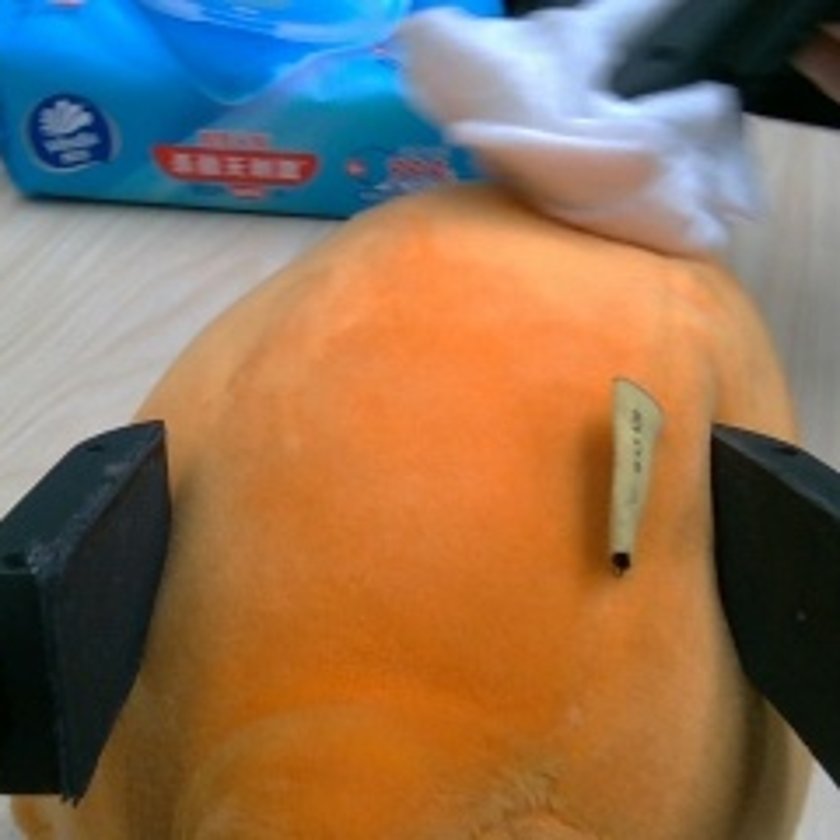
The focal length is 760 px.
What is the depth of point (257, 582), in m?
0.080
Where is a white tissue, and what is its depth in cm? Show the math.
Location: (624, 166)
Endpoints: (450, 136), (740, 123)
Size in pixels = √((740 − 450)² + (136 − 123)²) = 290 px
Real size ≈ 4.3 cm
Distance = focal length × real size / size in pixels = 760 × 4.3 / 290 = 11.3 cm
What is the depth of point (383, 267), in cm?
9.1
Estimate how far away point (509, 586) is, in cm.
7.5
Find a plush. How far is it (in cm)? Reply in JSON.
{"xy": [439, 656], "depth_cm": 7.4}
